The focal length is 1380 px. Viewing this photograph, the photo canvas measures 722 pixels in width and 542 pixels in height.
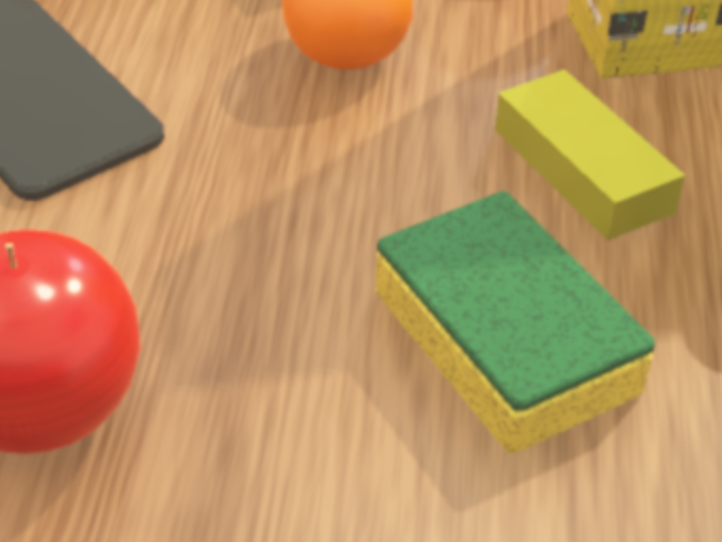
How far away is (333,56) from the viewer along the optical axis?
64.9cm

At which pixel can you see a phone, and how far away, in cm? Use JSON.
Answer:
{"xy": [24, 92], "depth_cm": 64.3}

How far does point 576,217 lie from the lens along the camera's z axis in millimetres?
604

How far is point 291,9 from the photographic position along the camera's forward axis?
25.49 inches

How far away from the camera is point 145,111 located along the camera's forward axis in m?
0.64

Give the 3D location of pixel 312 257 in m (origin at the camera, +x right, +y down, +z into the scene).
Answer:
(-0.021, -0.006, 0.582)

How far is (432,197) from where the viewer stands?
2.003 feet

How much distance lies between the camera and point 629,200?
0.58 meters

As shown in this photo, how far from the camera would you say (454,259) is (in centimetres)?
54.1

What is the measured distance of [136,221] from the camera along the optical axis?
595 millimetres
